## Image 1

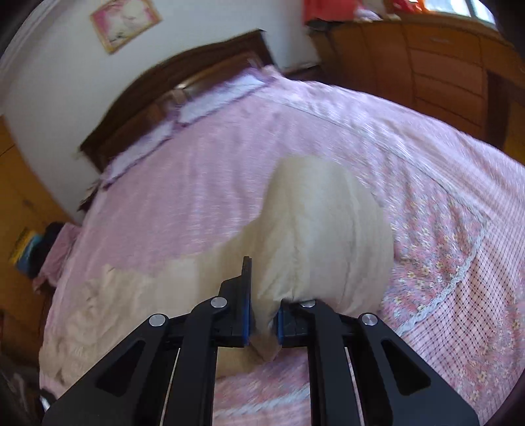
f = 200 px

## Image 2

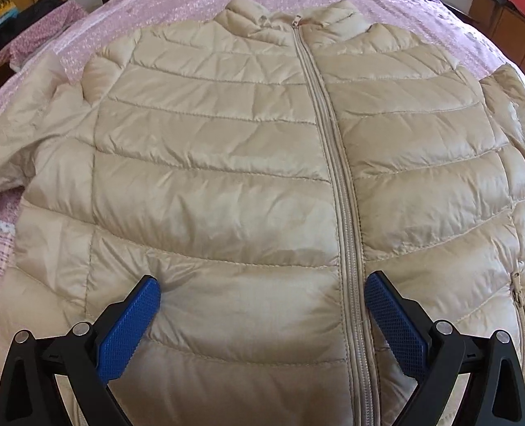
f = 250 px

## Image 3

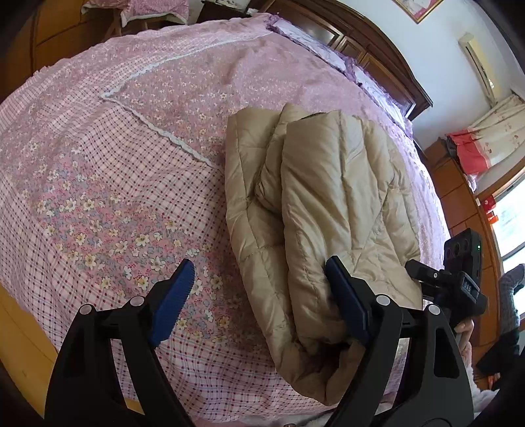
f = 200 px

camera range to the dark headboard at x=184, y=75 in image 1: 133.3 cm
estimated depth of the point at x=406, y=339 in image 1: 12.5 cm
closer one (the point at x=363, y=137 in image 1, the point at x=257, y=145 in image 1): the point at x=363, y=137 in image 1
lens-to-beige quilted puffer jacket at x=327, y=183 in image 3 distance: 12.1 cm
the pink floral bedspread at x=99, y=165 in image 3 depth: 13.9 cm
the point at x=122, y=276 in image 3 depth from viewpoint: 11.8 cm
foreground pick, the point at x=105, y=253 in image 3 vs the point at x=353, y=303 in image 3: the point at x=353, y=303 in image 3
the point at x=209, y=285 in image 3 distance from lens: 14.8 cm
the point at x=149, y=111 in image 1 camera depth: 139.8 cm
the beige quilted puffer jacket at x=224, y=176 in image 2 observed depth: 12.2 cm
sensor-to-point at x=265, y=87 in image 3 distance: 36.6 cm
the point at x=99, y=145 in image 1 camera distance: 141.2 cm
